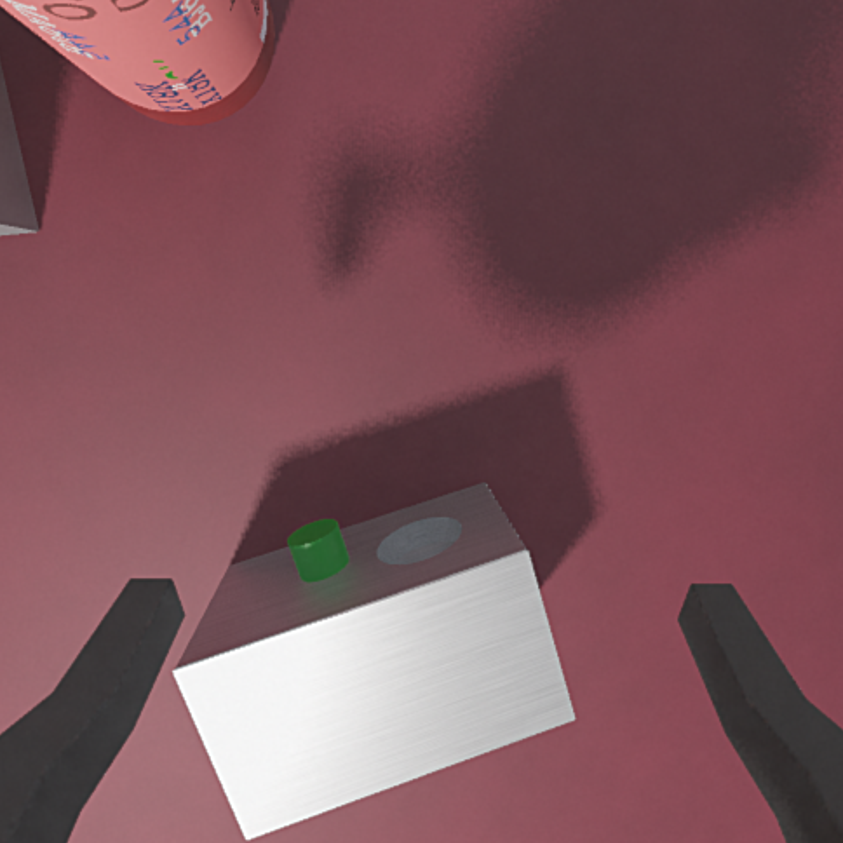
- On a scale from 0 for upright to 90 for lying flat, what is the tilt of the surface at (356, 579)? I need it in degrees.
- 0 deg
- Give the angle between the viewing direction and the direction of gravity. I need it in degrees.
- 14 deg
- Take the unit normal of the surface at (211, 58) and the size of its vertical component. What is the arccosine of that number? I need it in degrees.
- 90 deg
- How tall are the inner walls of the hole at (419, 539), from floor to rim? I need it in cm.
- 1 centimetre
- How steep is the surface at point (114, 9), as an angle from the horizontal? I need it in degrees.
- 90 deg
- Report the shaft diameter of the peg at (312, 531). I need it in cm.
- 2 centimetres
